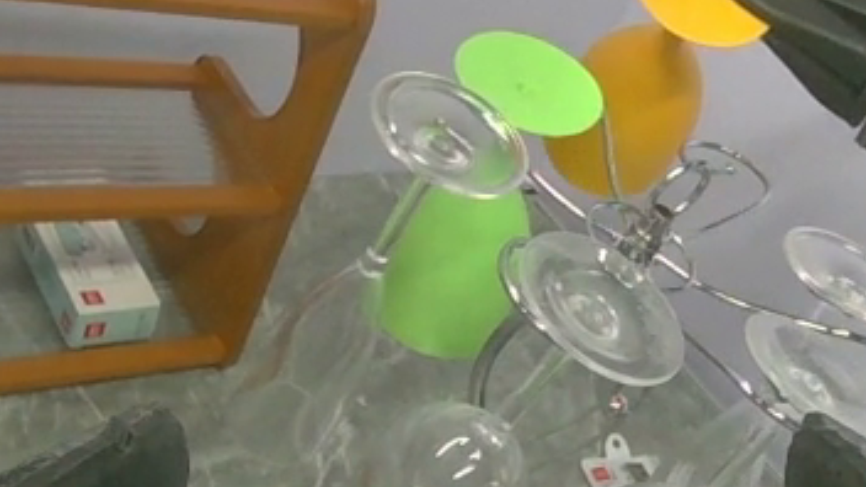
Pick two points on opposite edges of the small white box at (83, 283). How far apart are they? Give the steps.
Actual size ~ 6.2 cm
Opposite edges: (47, 302), (135, 258)
Size in pixels = sqrt((135 - 47)**2 + (302 - 258)**2) = 98 px
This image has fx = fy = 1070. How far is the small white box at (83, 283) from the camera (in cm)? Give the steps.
Depth = focal length * actual size / size in pixels = 1070 * 6.2 / 98 = 67.7 cm
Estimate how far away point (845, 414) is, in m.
0.418
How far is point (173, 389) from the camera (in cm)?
71.8
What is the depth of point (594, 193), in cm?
52.6
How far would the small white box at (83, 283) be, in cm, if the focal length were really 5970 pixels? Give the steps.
Depth = focal length * actual size / size in pixels = 5970 * 6.2 / 98 = 377.7 cm
